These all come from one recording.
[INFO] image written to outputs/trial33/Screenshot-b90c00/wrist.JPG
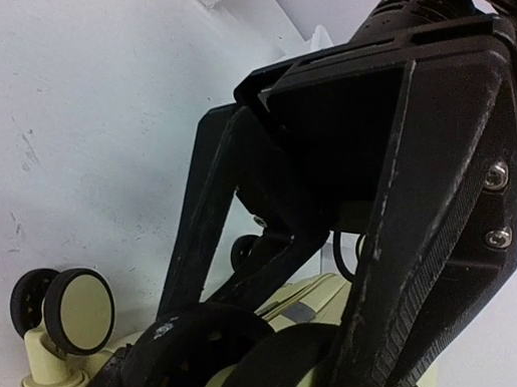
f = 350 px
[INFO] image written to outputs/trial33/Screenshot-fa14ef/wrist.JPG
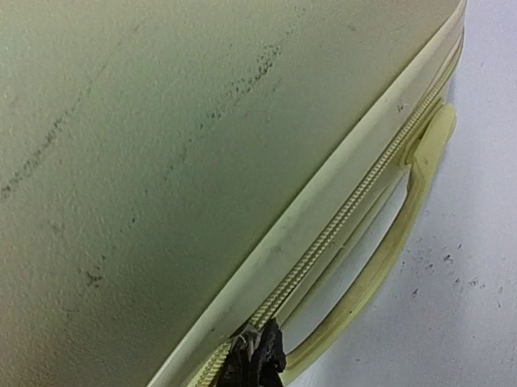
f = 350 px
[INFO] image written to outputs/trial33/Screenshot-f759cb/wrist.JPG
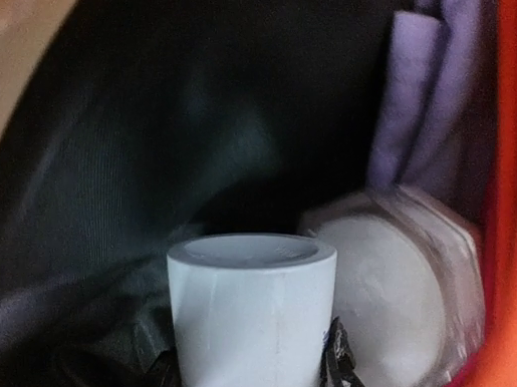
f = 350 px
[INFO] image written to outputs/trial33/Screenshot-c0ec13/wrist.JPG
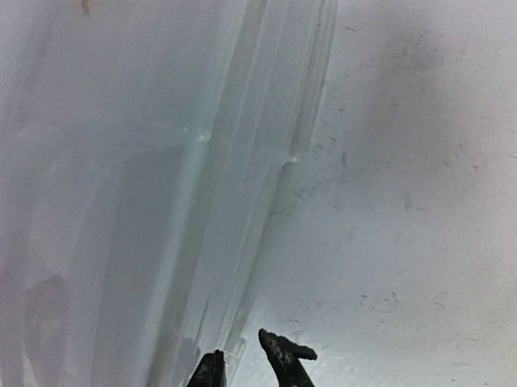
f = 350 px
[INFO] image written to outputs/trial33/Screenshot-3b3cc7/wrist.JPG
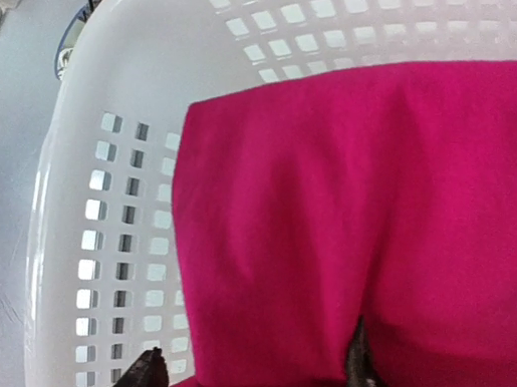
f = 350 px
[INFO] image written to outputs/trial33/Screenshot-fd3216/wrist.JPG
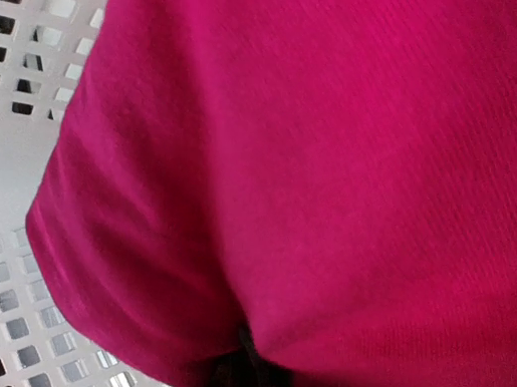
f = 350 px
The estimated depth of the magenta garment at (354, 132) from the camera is 4.3 cm.
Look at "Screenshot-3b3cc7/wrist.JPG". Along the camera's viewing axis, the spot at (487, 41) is 8.4 cm out.
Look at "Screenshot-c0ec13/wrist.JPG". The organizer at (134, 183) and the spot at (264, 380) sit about 10.1 cm from each other.
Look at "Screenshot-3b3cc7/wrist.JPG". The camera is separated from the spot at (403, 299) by 8.7 cm.
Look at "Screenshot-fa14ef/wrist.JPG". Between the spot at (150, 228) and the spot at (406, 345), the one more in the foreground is the spot at (150, 228).
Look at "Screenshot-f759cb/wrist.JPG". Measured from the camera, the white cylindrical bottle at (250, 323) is 6.7 cm away.
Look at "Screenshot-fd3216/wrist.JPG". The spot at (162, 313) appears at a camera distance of 7.4 cm.
